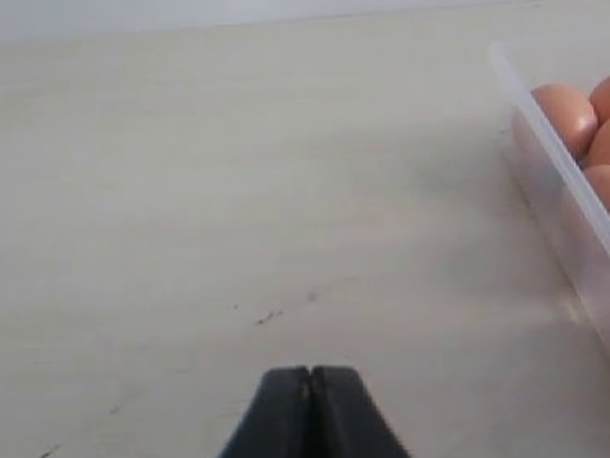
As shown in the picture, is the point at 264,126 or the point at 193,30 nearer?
the point at 264,126

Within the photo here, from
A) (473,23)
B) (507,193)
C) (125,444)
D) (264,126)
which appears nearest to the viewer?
(125,444)

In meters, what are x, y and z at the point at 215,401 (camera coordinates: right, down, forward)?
(-0.037, 0.070, 0.329)

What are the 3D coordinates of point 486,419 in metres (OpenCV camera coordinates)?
(0.070, 0.073, 0.311)

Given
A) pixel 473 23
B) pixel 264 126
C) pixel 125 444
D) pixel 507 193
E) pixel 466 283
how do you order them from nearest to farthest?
pixel 125 444 → pixel 466 283 → pixel 507 193 → pixel 264 126 → pixel 473 23

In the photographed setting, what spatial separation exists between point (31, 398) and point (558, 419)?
0.212 metres

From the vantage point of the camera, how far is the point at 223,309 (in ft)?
1.226

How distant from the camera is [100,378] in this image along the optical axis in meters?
0.344

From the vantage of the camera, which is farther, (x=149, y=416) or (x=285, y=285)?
(x=285, y=285)

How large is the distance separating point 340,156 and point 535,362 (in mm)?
188

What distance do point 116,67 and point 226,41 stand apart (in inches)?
3.46

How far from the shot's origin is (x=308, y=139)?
1.630ft

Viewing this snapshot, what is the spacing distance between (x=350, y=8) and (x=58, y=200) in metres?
0.309

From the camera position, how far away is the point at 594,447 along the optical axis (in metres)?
0.298

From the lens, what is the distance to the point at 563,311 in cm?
35.8

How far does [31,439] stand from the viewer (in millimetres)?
321

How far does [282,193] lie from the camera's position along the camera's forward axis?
44.8cm

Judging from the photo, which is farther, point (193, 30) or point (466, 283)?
point (193, 30)

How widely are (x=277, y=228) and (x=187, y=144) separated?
11.1 centimetres

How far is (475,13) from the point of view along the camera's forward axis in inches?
25.35

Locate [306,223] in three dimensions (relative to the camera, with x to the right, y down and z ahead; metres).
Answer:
(0.001, -0.003, 0.424)

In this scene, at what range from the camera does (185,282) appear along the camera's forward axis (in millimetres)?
392

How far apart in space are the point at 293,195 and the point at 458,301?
121 mm
